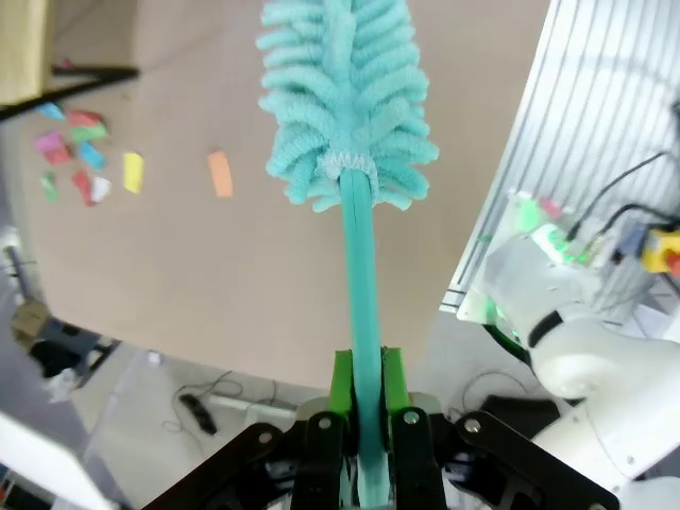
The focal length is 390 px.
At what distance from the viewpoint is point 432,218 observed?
0.416 m

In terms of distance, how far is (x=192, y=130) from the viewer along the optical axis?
36.7 cm

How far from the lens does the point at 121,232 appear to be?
43.1 centimetres

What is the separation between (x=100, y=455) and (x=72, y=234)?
3344 millimetres

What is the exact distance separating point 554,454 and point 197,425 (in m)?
2.267

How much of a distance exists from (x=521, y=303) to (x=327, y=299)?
0.267 m

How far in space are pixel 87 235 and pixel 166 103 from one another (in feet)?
0.721

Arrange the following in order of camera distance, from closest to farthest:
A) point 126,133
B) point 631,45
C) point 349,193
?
1. point 349,193
2. point 126,133
3. point 631,45

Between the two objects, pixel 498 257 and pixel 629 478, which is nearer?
pixel 629 478

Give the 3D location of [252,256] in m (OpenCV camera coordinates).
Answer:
(-0.109, -0.006, 0.446)

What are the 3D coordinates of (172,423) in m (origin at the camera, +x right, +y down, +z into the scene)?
(-1.093, 1.029, 2.139)

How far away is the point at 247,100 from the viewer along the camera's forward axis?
352mm

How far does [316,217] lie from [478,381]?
164.6 centimetres

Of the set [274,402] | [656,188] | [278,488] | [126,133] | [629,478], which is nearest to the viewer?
[278,488]

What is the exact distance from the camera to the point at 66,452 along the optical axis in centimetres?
82.9

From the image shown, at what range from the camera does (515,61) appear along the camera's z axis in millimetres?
321

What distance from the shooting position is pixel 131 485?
2.923 meters

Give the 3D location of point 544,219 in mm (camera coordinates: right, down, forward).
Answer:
(310, -65, 543)

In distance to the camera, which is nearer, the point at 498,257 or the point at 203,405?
the point at 498,257

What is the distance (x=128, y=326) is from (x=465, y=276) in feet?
1.775

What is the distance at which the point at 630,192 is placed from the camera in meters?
0.517

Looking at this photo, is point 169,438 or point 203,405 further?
point 169,438

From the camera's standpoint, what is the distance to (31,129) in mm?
355
